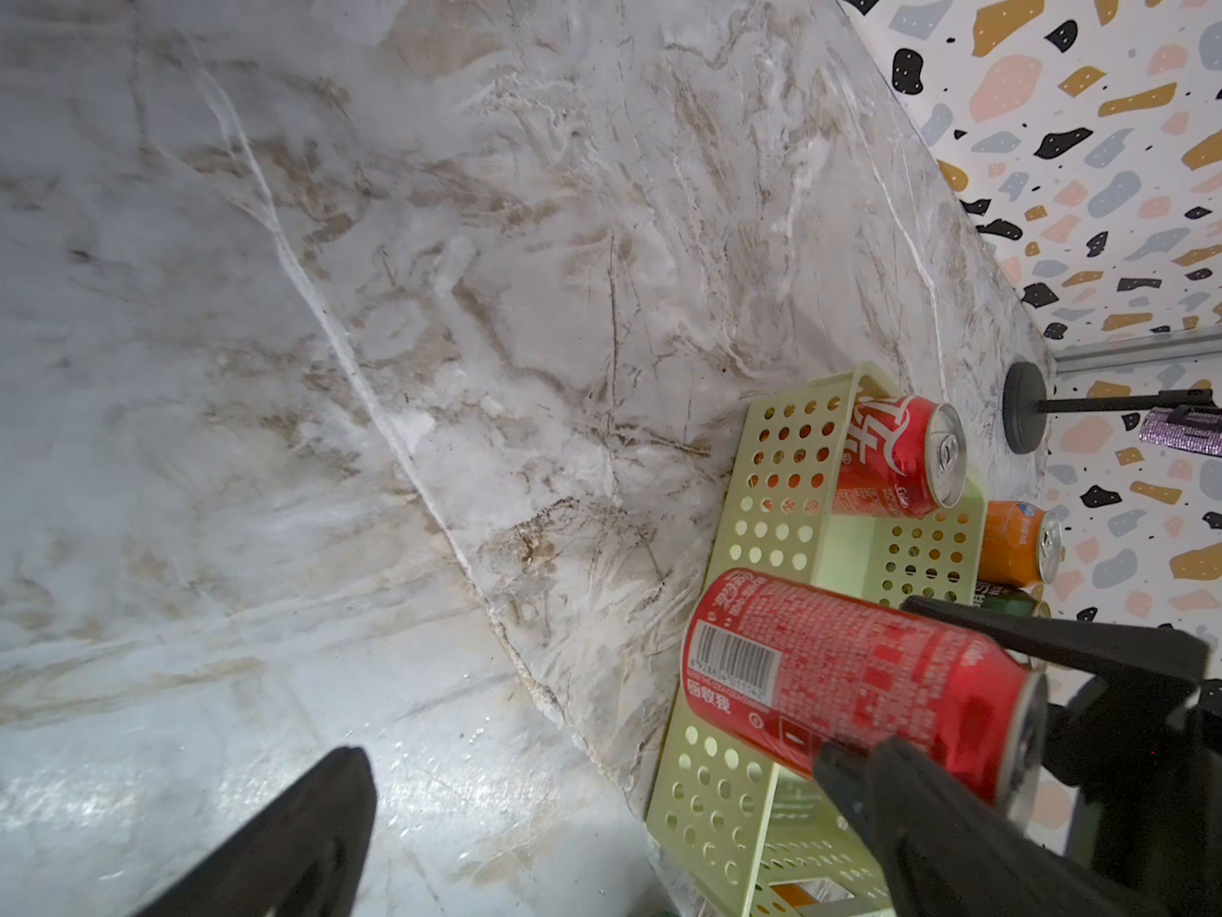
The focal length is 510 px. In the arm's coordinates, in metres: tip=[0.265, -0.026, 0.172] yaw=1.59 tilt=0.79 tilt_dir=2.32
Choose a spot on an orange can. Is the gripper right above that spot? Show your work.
Orange can: at (1022, 529)
Spot straight below the gripper: (395, 610)
Offset right in the image ≈ 0.422 m
Offset up in the image ≈ 0.021 m
Image right, in the arm's axes = (cos(yaw), sin(yaw)) = (cos(1.59), sin(1.59)) = (-0.019, 1.000)
Image up, in the arm's axes = (-sin(yaw), cos(yaw)) = (-1.000, -0.019)
Move = offset right × image right + offset up × image up = 0.422 × (-0.019, 1.000) + 0.021 × (-1.000, -0.019) = (-0.029, 0.422) m
New position = tip + move = (0.265, -0.026) + (-0.029, 0.422) = (0.236, 0.396) m
Distance to move = √((-0.029)² + 0.422²) = 0.423 m
Lined up (within 0.02 m)? 0.423 ≥ 0.02, so no
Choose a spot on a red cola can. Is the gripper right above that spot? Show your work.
Red cola can: at (808, 666)
Spot straight below the gripper: (395, 610)
Offset right in the image ≈ 0.095 m
Offset up in the image ≈ -0.006 m
Image right, in the arm's axes = (cos(yaw), sin(yaw)) = (cos(1.59), sin(1.59)) = (-0.019, 1.000)
Image up, in the arm's axes = (-sin(yaw), cos(yaw)) = (-1.000, -0.019)
Move = offset right × image right + offset up × image up = 0.095 × (-0.019, 1.000) + (-0.006) × (-1.000, -0.019) = (0.004, 0.095) m
New position = tip + move = (0.265, -0.026) + (0.004, 0.095) = (0.269, 0.069) m
Distance to move = √(0.004² + 0.095²) = 0.095 m
Lined up (within 0.02 m)? 0.095 ≥ 0.02, so no
